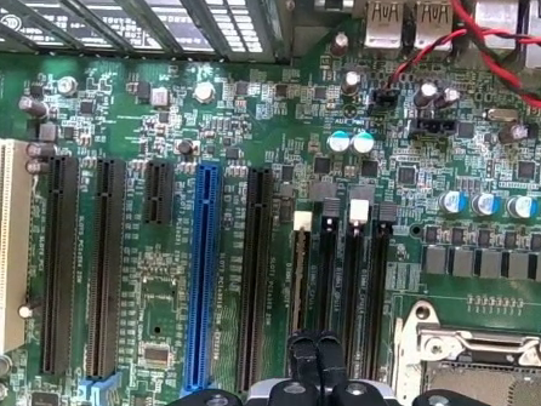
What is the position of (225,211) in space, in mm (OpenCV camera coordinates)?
(-18, 4, 195)

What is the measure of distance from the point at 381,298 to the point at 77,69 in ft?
0.511

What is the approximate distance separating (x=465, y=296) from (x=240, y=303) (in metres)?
0.089

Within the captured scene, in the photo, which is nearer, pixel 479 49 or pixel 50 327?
pixel 479 49

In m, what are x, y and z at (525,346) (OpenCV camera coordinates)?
(0.098, 0.055, 0.180)

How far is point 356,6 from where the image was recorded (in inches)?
6.96

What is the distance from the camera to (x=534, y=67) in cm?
15.7

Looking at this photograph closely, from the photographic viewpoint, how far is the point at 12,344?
0.193m

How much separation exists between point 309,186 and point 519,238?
85 mm

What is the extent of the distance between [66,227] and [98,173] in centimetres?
2.7

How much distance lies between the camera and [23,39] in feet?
0.621

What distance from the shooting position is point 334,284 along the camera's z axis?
0.190 meters

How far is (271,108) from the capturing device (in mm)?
194

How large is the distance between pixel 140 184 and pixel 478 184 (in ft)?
0.446

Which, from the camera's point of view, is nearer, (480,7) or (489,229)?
(480,7)

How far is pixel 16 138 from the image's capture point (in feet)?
0.662

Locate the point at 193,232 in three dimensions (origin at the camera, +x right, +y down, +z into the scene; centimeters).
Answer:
(-3.0, 1.2, 18.9)

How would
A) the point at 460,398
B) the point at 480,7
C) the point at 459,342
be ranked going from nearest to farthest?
the point at 460,398
the point at 480,7
the point at 459,342

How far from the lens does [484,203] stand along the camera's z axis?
0.178m

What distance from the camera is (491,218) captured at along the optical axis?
0.186 m

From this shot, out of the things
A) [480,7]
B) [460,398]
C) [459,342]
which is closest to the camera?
[460,398]

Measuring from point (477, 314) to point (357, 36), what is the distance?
0.119 m

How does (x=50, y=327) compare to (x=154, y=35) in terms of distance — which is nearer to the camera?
(x=154, y=35)
